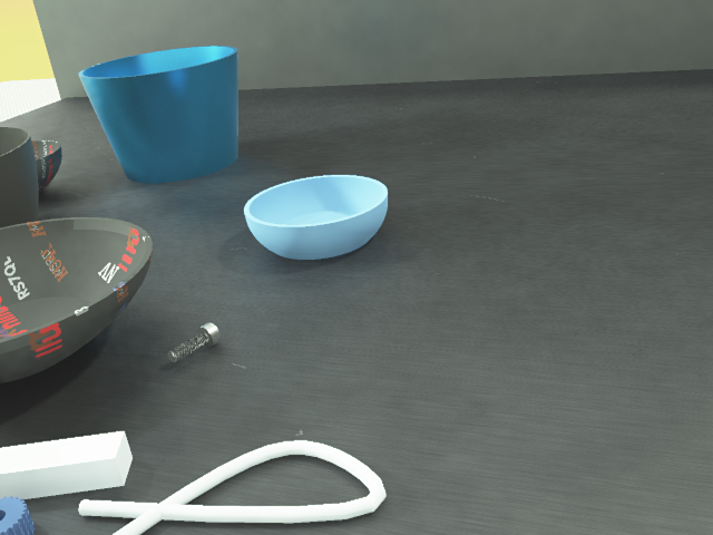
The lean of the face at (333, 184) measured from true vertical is 6 degrees.
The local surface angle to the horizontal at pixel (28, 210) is 74 degrees.
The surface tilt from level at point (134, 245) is 60 degrees.
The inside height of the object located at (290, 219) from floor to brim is 2.2 cm.
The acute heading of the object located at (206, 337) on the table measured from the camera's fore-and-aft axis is 43 degrees.
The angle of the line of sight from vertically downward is 65 degrees.
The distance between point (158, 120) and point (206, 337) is 29.7 cm.
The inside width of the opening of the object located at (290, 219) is 8.7 cm.
